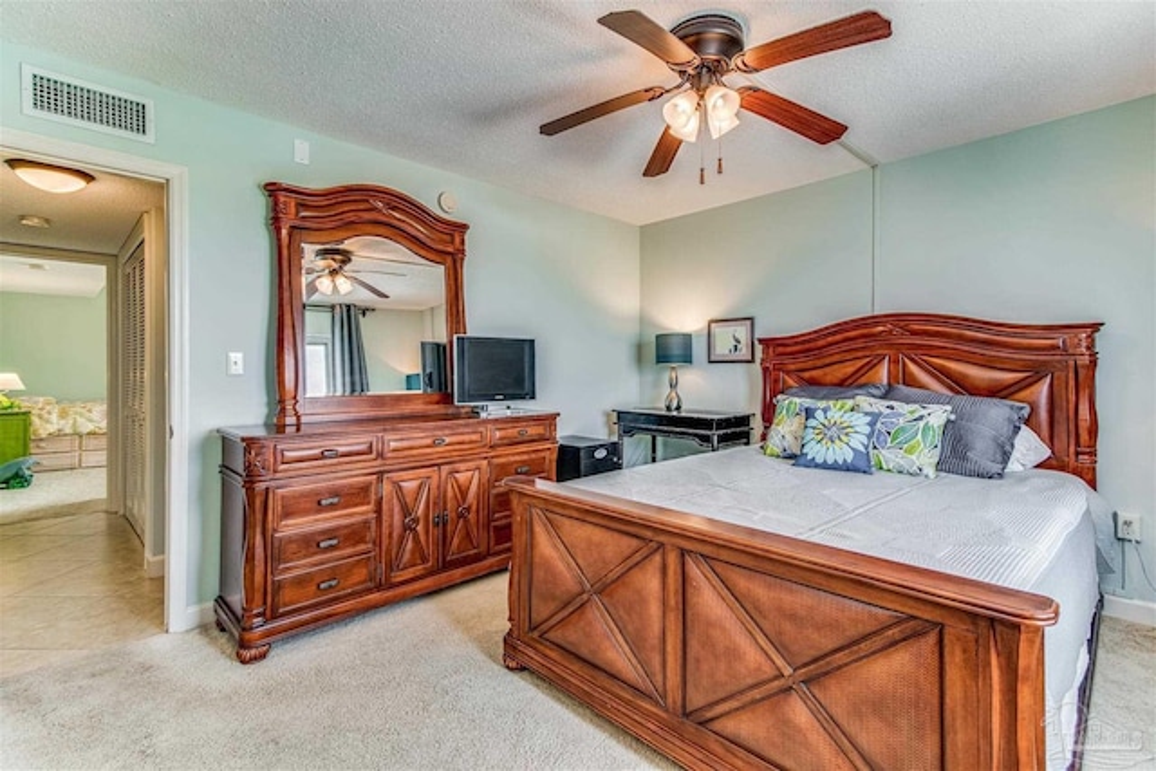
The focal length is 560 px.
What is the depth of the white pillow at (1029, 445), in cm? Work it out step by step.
Opposite edges: (1023, 425), (1023, 471)
Real span: about 22.8 cm
Span in pixels = 471 - 425 = 46 px
Depth = focal length * real span / span in pixels = 560 * 22.8 / 46 = 277.6 cm
